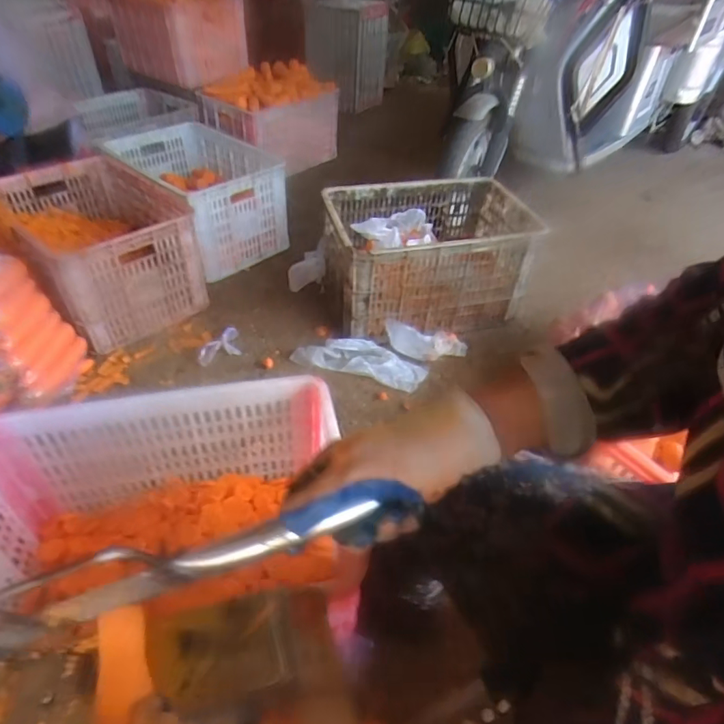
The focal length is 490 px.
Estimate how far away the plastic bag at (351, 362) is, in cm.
128.9
